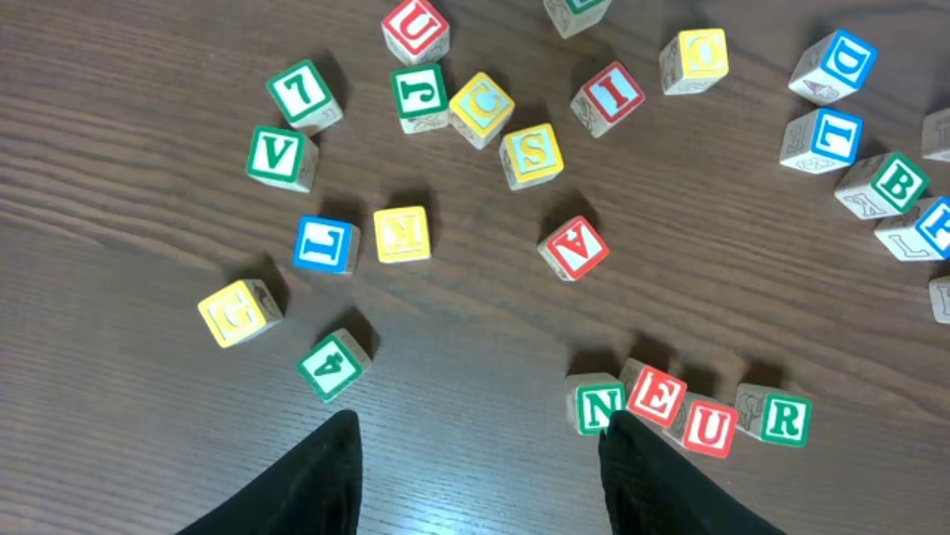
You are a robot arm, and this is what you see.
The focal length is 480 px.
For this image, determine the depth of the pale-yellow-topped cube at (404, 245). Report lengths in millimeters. Around 283mm.
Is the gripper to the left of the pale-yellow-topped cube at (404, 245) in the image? No.
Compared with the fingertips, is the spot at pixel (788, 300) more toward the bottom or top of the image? Top.
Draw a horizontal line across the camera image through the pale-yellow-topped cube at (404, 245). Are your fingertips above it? No.
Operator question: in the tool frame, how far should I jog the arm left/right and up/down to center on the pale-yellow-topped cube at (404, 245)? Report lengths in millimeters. 43mm to the left, 41mm down.
